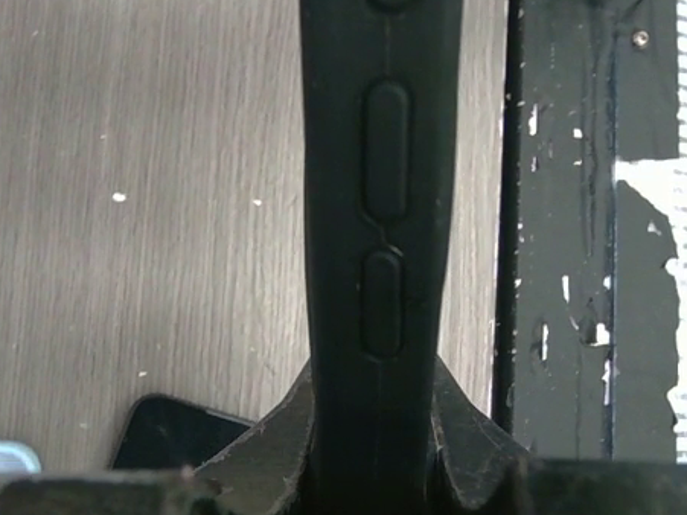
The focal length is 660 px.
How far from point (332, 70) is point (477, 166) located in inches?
12.42

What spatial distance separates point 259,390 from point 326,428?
255 mm

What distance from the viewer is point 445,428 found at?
9.4 cm

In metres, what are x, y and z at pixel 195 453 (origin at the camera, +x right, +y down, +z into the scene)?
(-0.065, 0.088, 0.296)

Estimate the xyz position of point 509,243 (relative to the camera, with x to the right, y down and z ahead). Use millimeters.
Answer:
(91, -8, 355)

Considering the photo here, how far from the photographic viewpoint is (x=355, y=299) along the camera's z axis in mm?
57

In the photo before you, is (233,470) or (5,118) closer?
(233,470)

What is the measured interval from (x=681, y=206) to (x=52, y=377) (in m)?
0.347

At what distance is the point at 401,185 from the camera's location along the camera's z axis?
0.169 ft

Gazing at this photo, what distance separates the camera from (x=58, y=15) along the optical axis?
1.025 feet

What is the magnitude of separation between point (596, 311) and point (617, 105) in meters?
0.121

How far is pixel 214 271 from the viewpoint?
314 mm

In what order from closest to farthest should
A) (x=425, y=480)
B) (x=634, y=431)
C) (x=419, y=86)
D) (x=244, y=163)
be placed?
(x=419, y=86), (x=425, y=480), (x=244, y=163), (x=634, y=431)

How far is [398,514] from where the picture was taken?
0.218 ft

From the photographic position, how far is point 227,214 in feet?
1.046

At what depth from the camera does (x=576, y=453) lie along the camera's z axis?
344 mm

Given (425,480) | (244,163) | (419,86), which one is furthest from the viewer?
(244,163)

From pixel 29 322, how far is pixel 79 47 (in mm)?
126

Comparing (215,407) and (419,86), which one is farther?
(215,407)

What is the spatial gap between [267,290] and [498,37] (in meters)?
0.191

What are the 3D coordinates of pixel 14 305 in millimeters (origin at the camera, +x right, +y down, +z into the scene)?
(-141, 21, 293)

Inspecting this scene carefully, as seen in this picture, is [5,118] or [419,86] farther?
[5,118]

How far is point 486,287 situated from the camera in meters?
0.345
